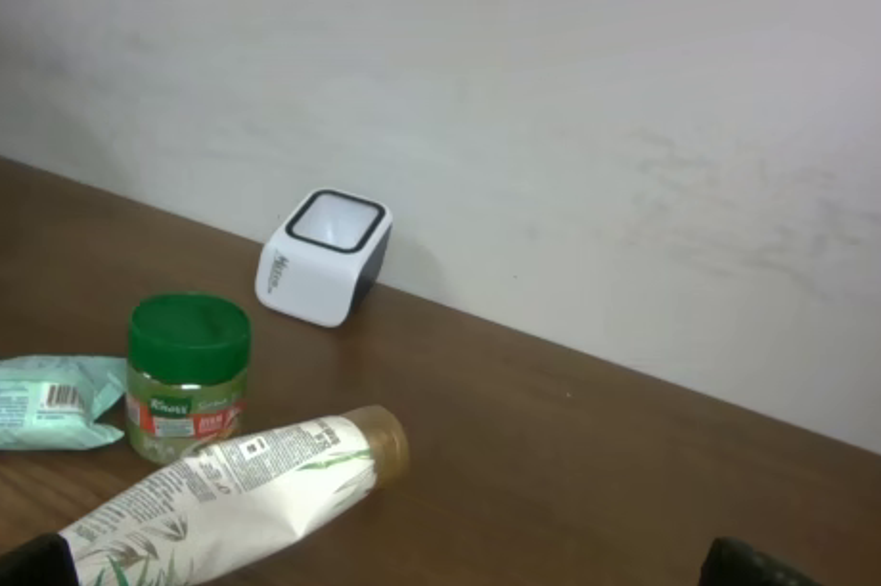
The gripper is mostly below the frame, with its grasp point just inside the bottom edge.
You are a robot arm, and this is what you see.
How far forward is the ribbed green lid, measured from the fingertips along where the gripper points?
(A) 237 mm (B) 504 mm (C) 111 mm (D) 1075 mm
(A) 237 mm
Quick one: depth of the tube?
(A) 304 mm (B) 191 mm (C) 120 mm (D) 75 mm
(A) 304 mm
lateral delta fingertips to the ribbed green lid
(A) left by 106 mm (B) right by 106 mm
(A) left by 106 mm
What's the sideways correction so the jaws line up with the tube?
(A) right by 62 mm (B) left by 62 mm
(B) left by 62 mm
